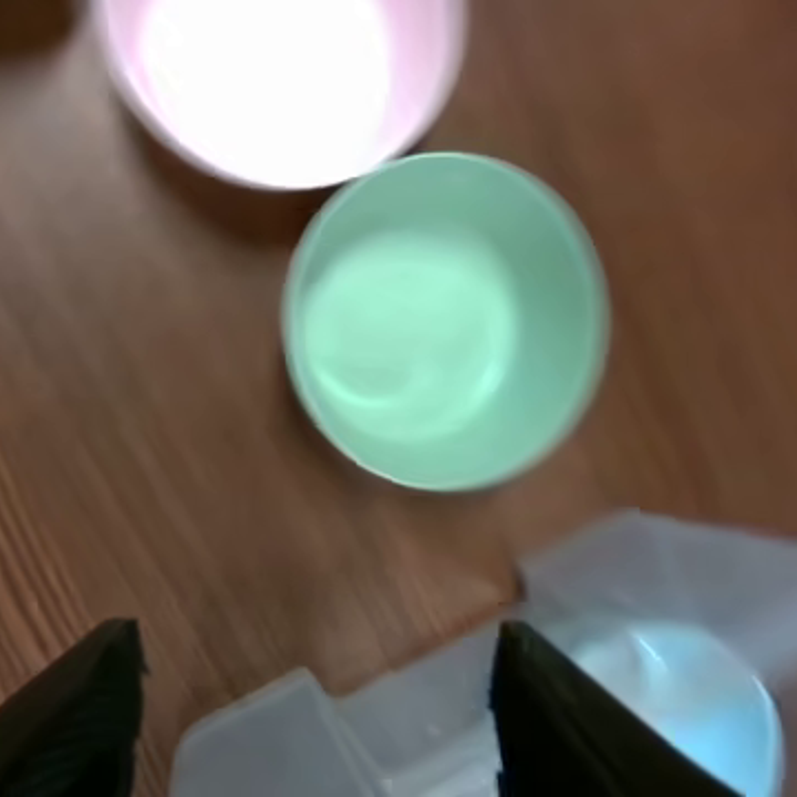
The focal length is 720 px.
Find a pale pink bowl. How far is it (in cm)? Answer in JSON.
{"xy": [288, 89], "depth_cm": 28.1}
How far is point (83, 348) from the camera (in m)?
0.273
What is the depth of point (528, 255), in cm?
28.6
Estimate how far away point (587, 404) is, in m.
0.321
